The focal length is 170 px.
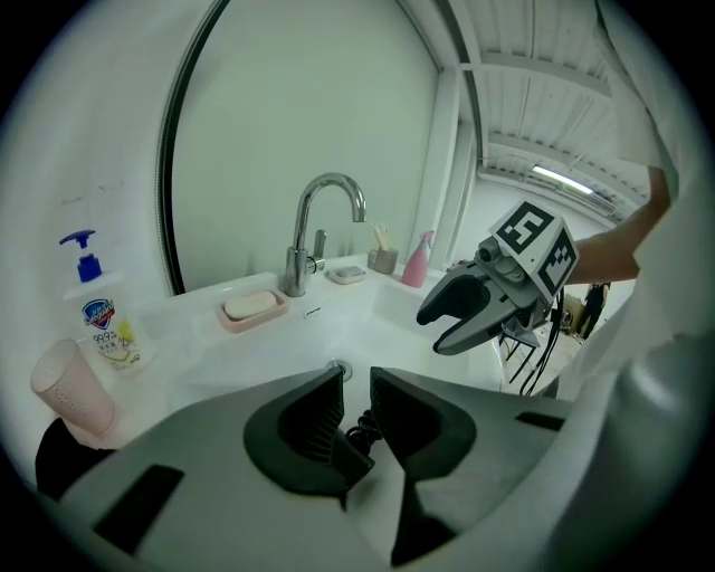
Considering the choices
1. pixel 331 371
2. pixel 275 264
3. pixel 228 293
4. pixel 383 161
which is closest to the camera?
pixel 331 371

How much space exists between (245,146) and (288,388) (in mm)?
529

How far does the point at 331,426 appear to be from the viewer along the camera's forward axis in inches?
3.39

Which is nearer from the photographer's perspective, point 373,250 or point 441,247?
point 373,250

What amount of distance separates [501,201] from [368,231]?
4023 mm

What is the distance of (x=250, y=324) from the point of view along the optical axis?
0.253 m

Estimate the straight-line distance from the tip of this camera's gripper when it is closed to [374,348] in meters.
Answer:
0.371

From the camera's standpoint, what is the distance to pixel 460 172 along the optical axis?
1819 millimetres

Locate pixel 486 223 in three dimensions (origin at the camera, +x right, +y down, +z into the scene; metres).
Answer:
(2.922, -1.394, 3.136)

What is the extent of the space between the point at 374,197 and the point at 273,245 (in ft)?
1.948

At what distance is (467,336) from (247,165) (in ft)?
1.862

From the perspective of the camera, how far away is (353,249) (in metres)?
0.841

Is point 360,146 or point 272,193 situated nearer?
point 272,193

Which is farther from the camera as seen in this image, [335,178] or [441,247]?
[441,247]

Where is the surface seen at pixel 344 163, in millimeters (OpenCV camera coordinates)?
(-46, -488, 589)

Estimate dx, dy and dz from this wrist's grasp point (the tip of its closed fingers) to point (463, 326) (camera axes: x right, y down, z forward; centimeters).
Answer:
(10.5, -1.0, 5.0)

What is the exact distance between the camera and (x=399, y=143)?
0.815 m

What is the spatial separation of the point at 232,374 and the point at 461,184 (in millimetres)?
2767

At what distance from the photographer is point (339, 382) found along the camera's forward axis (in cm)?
9.7

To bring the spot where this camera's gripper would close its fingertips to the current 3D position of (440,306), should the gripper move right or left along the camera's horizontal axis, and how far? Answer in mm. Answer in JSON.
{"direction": "right", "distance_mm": 112}

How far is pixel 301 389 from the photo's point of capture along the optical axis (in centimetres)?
7.4

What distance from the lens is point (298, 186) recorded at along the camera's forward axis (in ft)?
1.587

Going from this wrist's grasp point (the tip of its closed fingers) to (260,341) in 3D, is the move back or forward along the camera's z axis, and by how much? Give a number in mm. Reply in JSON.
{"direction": "forward", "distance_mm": 160}

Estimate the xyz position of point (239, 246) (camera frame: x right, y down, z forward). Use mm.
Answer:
(-322, -110, 409)

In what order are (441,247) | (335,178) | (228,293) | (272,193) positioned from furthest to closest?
1. (441,247)
2. (272,193)
3. (228,293)
4. (335,178)

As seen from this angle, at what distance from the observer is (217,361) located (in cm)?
20.8

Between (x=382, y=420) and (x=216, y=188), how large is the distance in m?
0.520
